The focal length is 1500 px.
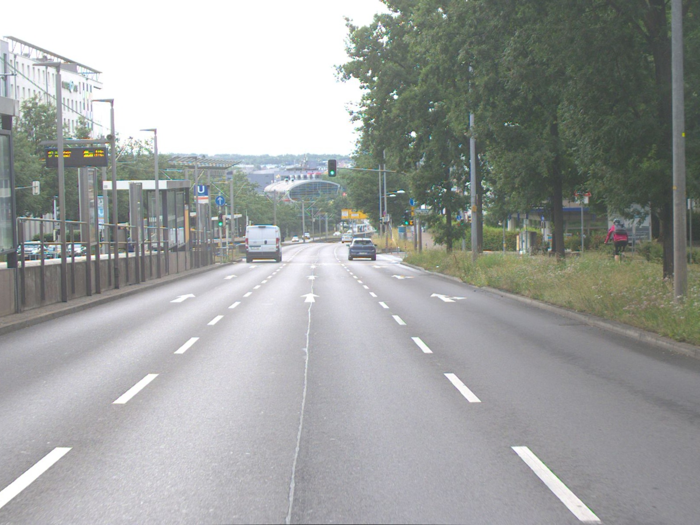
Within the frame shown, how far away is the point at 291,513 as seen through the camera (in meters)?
8.58

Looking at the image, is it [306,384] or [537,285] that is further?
[537,285]

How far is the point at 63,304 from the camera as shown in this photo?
29.8 meters

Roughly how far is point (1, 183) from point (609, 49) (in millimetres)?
10311

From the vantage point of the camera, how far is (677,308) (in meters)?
21.5

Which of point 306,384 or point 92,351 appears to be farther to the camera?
point 92,351

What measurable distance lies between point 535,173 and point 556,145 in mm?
887

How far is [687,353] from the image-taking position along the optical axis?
64.7ft

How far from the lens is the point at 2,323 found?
23798mm

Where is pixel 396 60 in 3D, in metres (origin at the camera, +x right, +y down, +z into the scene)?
(1.91, -8.23, 61.42)

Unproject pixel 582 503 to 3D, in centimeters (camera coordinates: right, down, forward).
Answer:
(138, 142, 893)

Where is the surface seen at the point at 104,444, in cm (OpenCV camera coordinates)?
(-185, 136, 1128)

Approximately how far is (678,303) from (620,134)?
3.42 m

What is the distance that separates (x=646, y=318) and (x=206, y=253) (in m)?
42.4

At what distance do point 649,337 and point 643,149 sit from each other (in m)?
5.07

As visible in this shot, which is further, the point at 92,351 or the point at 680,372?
the point at 92,351

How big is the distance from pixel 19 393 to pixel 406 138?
4398cm

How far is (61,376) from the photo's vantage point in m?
16.5

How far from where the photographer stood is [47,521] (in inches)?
326

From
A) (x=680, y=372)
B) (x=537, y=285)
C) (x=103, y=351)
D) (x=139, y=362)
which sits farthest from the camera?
(x=537, y=285)

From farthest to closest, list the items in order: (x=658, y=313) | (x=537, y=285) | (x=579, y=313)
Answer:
(x=537, y=285) → (x=579, y=313) → (x=658, y=313)

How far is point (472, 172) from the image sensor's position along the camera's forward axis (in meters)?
60.2

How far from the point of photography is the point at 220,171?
76.1 metres
